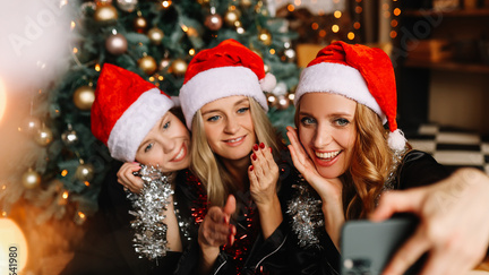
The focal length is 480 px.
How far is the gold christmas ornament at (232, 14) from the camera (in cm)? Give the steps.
Opposite edges: (232, 5), (232, 26)
Actual size ≈ 8.4 cm
Size in the image = 26 - 5 = 21 px
Depth = focal length · actual size / size in the image = 480 · 8.4 / 21 = 192.0 cm
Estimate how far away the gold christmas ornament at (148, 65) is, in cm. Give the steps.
Opposite edges: (140, 58), (155, 71)
Actual size ≈ 7.5 cm
Size in the image = √((155 - 140)² + (71 - 58)²) = 20 px
Depth = focal length · actual size / size in the image = 480 · 7.5 / 20 = 180.0 cm
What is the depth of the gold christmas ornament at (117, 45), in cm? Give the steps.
Opposite edges: (105, 44), (127, 44)
Actual size ≈ 8.1 cm
Size in the image = 127 - 105 = 22 px
Depth = focal length · actual size / size in the image = 480 · 8.1 / 22 = 176.7 cm
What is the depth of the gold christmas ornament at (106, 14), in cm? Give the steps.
Opposite edges: (94, 14), (118, 14)
Actual size ≈ 8.6 cm
Size in the image = 118 - 94 = 24 px
Depth = focal length · actual size / size in the image = 480 · 8.6 / 24 = 172.0 cm
